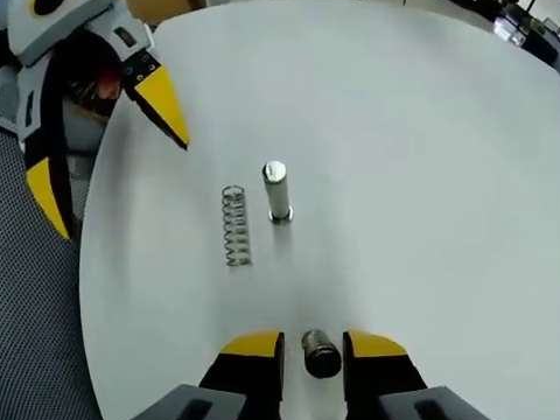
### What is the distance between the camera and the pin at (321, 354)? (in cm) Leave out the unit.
9

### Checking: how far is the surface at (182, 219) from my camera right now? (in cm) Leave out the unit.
17

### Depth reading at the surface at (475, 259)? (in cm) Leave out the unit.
15

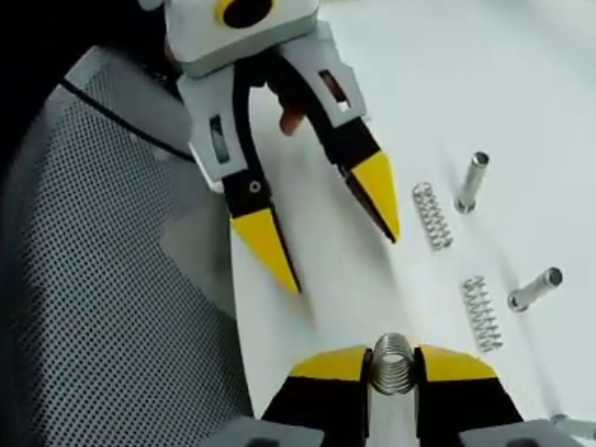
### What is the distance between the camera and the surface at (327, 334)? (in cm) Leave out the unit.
21

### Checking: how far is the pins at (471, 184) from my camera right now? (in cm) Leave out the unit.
19

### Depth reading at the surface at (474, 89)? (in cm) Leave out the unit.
28

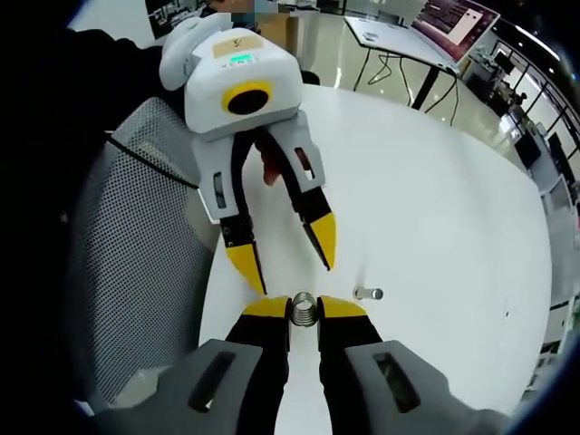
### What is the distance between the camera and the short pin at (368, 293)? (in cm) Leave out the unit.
17

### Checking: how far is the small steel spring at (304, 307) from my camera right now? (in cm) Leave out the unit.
11

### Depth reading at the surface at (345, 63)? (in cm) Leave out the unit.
176

